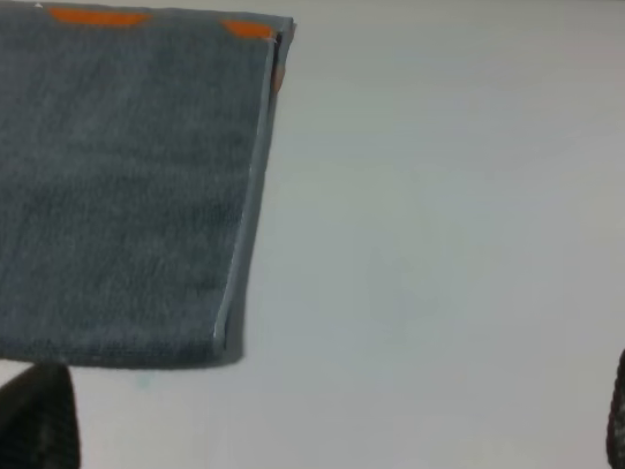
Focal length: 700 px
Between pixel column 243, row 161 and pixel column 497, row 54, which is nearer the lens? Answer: pixel column 243, row 161
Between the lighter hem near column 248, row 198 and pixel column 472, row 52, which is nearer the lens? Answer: lighter hem near column 248, row 198
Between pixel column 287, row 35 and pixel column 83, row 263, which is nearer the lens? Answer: pixel column 83, row 263
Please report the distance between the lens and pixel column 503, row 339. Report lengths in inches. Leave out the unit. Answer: 16.5
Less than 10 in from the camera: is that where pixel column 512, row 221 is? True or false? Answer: false
